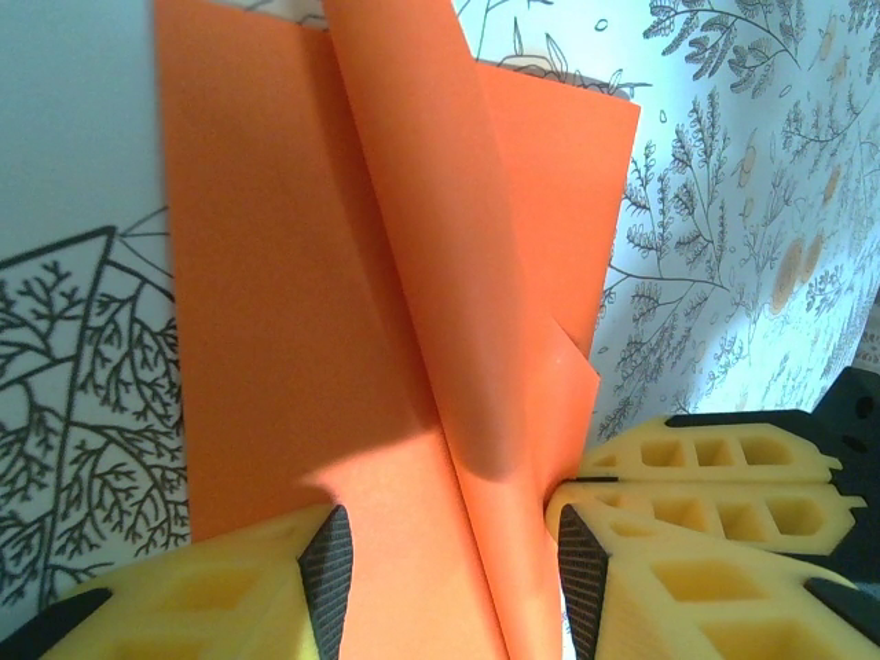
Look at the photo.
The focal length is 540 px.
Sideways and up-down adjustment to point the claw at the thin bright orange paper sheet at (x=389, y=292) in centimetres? 1.1 cm to the left, then 4.0 cm up
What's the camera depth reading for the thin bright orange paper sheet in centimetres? 8.7 cm
